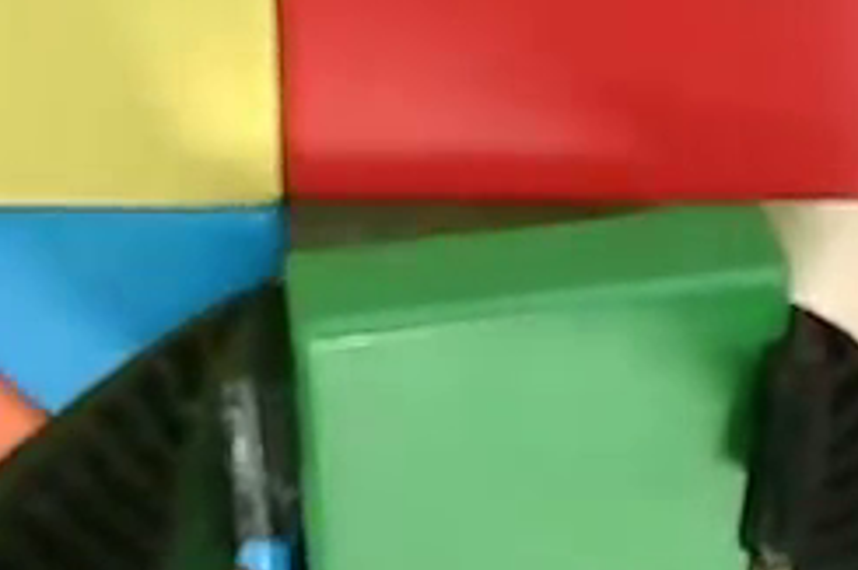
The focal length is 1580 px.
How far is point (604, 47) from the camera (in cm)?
11.2
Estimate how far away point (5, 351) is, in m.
0.12
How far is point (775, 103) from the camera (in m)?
0.11
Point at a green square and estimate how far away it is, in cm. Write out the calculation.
Position in the image: (530, 393)
Endpoints: (303, 448), (748, 400)
Size in the image = √((748 - 303)² + (448 - 400)²) = 448 px
Real size ≈ 3.2 cm
Depth = focal length × real size / size in the image = 1580 × 3.2 / 448 = 11.3 cm
